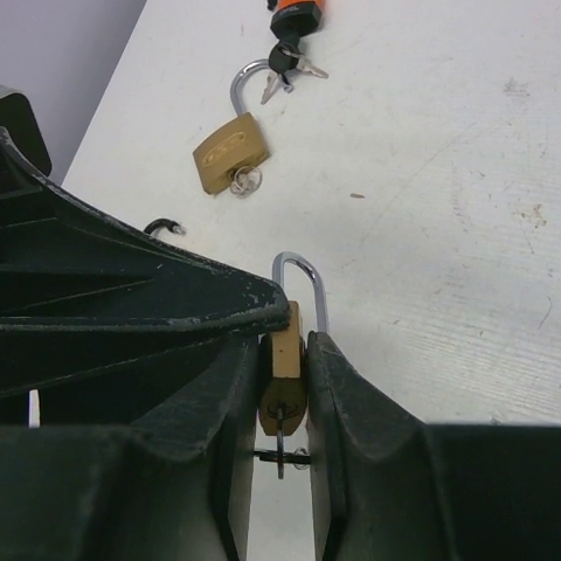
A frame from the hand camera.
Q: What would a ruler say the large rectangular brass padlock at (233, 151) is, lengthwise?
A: 6.7 cm
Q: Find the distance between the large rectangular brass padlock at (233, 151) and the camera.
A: 44.3 cm
